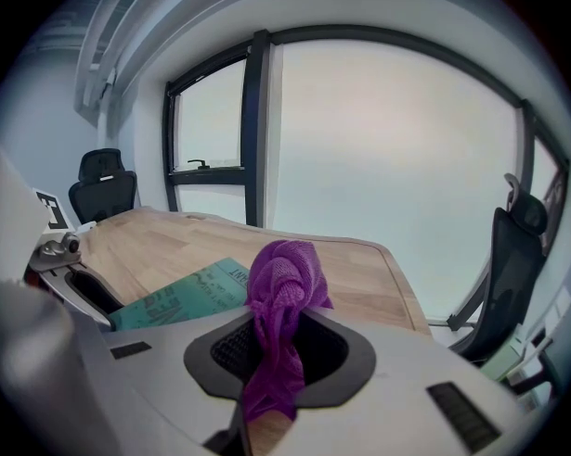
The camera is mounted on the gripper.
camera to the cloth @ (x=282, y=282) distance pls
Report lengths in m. 0.089 m
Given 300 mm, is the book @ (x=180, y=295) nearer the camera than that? Yes
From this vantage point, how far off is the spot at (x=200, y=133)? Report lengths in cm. 80.7 cm
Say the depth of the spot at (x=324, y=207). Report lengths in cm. 72.7 cm
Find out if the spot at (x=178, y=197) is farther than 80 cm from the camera Yes
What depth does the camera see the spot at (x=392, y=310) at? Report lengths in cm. 16.3 cm
